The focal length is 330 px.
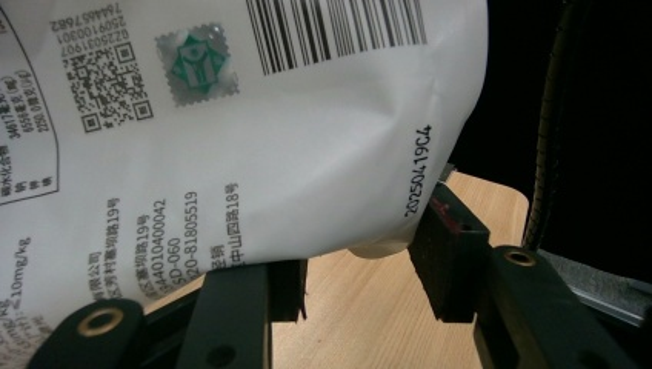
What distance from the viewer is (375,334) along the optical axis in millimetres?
207

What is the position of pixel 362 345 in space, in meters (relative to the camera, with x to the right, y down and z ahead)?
(0.022, 0.097, 0.201)

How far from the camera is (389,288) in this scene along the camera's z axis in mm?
239

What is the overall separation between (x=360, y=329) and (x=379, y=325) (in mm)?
13

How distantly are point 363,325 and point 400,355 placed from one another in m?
0.028

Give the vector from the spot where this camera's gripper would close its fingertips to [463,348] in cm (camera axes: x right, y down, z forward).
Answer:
(7.4, 9.2, 8.8)

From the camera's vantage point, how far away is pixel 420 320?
217mm

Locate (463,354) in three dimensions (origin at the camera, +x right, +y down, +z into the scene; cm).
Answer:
(8.2, 10.1, 19.8)

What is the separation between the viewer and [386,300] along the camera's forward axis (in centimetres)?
22.9

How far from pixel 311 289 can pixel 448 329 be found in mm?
93

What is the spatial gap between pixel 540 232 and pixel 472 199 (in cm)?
10.0

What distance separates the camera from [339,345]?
20.0cm

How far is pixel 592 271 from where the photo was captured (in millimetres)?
1059

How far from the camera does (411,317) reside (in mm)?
219

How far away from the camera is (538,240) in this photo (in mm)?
245

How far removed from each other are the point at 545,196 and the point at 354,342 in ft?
0.499

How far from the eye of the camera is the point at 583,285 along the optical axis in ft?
3.343

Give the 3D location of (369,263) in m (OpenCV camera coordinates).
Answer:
(0.034, 0.061, 0.259)

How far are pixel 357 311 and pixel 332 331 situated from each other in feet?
0.074
